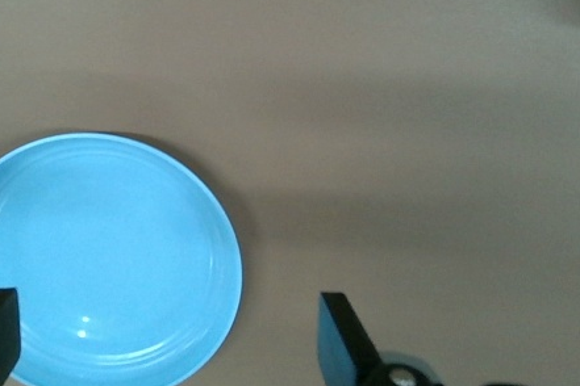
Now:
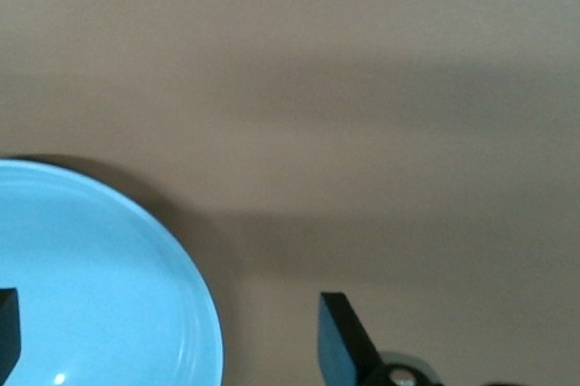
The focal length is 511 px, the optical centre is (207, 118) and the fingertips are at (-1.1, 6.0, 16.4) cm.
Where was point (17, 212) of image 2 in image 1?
[98, 174]
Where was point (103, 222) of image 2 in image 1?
[158, 190]
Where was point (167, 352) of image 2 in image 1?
[193, 295]
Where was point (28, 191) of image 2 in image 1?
[105, 159]
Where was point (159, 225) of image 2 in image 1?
[207, 188]
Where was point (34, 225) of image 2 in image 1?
[110, 185]
